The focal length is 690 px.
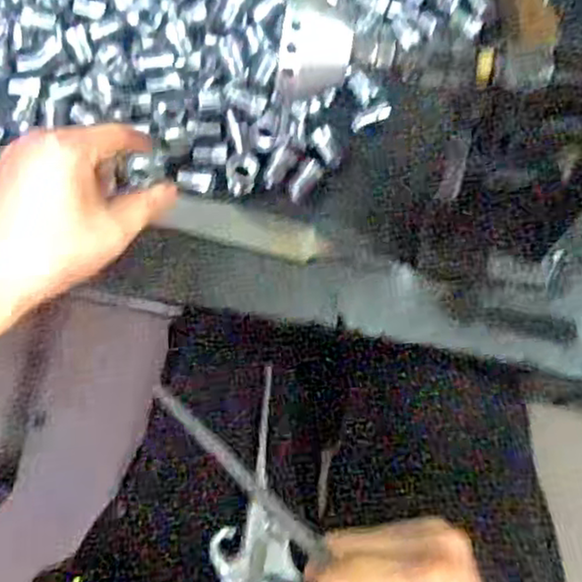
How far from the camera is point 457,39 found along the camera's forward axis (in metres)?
0.485

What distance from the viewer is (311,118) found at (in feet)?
1.495

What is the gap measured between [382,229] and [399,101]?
9.2cm

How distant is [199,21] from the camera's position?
443 millimetres

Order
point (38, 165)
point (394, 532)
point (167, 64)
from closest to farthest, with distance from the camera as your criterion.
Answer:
point (394, 532) < point (38, 165) < point (167, 64)

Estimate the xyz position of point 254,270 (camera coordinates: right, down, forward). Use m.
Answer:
(-0.024, -0.016, 0.448)

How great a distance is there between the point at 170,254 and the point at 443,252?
177 mm

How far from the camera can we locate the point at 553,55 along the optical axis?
0.475 m

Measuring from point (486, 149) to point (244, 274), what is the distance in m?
0.179

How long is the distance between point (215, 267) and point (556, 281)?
0.716 feet

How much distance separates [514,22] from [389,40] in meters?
0.099

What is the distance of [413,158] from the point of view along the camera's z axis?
456 mm

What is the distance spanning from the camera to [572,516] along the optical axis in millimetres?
1133

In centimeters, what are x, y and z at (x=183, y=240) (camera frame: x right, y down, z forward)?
(-7.1, -3.6, 44.8)

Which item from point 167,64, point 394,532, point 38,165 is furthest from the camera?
point 167,64

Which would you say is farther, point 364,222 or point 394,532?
point 364,222

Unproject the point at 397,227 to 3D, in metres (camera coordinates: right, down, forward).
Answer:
(0.068, -0.044, 0.451)

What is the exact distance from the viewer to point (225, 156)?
0.442 metres

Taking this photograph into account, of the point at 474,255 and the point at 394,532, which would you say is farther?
the point at 474,255

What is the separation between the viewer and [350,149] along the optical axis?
453 mm

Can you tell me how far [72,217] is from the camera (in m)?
0.338

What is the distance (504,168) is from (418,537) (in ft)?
0.848
